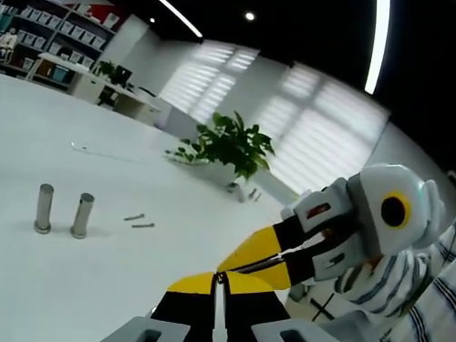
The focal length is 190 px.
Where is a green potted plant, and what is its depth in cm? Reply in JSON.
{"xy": [231, 150], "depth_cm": 90.5}
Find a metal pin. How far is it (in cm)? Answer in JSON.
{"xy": [87, 200], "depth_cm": 19.8}
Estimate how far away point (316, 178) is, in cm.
225.1
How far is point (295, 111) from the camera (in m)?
2.444
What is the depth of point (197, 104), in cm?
331.1
